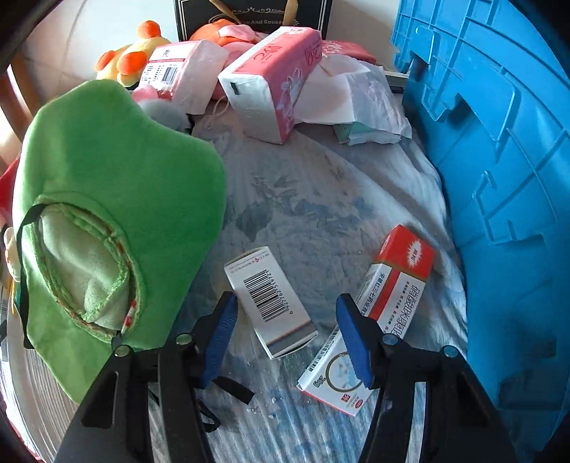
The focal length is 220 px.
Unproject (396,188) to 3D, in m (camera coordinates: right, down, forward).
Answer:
(0.106, -0.050, 0.185)

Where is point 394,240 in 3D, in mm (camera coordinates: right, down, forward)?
(80, 0, 146)

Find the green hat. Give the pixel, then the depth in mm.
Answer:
[117, 199], 88 mm

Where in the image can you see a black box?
(248, 15)

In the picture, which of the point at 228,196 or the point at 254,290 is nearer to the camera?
the point at 254,290

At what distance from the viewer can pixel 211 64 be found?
169 millimetres

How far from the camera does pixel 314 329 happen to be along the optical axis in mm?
112

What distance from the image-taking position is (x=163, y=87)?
0.17 metres

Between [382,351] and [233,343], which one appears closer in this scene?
[382,351]

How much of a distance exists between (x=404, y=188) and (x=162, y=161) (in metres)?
0.20

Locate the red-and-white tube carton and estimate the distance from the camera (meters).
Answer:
(384, 321), 0.122 meters

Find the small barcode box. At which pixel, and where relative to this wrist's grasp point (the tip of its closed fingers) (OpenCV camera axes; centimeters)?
(275, 307), offset (-0.6, 0.0, -1.3)

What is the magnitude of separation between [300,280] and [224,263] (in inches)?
2.21

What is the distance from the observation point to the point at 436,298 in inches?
5.85

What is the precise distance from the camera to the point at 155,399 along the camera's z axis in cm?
10.7

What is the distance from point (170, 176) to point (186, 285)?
0.208 ft

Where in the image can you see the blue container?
(498, 178)

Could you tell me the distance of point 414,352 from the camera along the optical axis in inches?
2.45

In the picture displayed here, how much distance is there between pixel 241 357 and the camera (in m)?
0.13

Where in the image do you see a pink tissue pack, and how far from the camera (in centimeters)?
(278, 81), 13.9 centimeters

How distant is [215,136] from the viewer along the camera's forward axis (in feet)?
0.69

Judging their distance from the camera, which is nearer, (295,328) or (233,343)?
(295,328)
